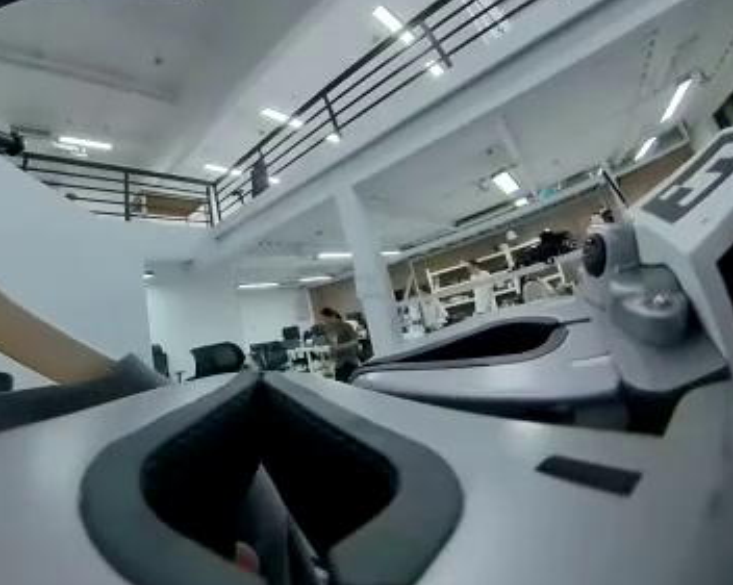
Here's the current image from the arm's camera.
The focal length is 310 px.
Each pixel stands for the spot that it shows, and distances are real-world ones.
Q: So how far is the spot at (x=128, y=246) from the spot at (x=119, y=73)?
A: 406.0 cm
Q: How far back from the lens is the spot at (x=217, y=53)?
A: 377.9 cm
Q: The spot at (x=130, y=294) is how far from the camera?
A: 192.6 cm
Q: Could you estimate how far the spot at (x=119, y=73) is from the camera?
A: 324.3 cm
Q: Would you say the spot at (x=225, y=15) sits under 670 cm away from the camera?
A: Yep
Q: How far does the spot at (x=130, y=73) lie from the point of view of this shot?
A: 335.5 cm
